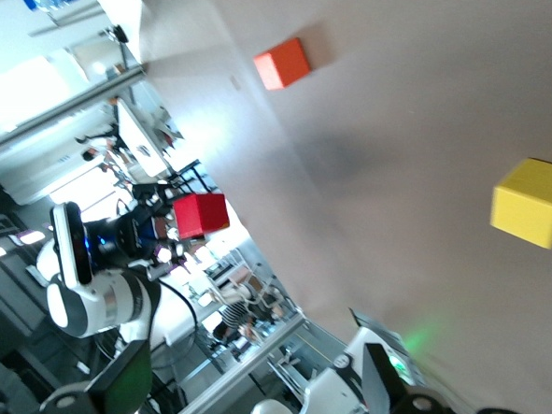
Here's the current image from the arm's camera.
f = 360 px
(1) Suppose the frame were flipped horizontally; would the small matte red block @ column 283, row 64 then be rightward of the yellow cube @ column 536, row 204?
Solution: yes
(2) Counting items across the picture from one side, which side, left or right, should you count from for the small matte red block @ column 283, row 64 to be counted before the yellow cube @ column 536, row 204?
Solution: left
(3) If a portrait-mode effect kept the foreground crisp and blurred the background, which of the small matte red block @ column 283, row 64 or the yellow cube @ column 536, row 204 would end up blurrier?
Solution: the small matte red block
